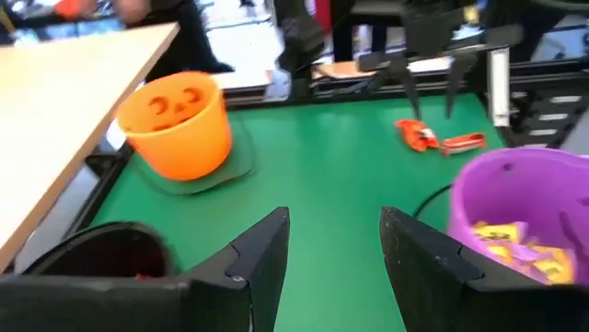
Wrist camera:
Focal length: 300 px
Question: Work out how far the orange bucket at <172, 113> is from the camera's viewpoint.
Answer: 57.9 cm

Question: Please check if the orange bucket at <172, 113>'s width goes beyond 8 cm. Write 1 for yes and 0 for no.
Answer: 1

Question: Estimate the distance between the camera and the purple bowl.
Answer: 34.6 cm

